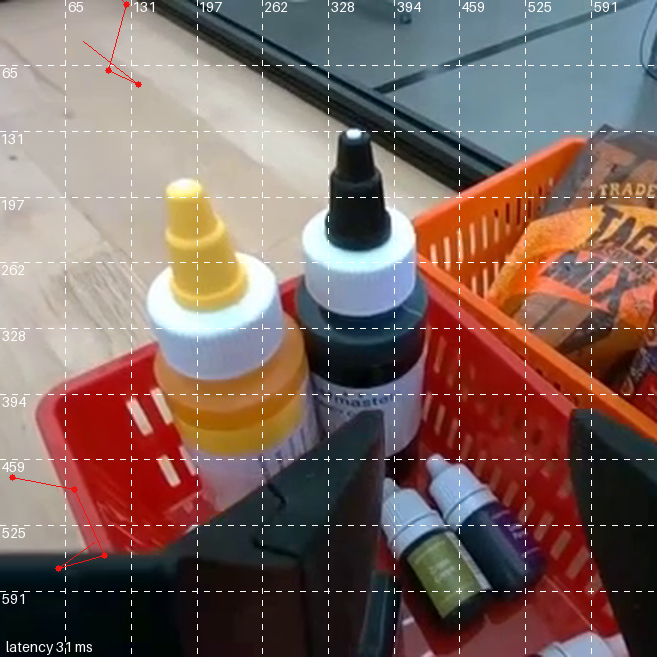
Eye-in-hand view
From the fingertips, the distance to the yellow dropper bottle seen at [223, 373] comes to 5.4 centimeters.
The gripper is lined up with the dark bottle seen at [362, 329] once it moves 2.4 centimeters left and 0.6 centimeters up.
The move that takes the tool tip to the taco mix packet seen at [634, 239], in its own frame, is 7.3 centimeters right, 0.9 centimeters up and 13.0 centimeters forward.
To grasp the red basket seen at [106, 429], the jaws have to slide left.
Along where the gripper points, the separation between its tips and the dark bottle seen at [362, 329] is 3.7 centimeters.
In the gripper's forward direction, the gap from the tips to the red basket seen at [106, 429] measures 4.6 centimeters.
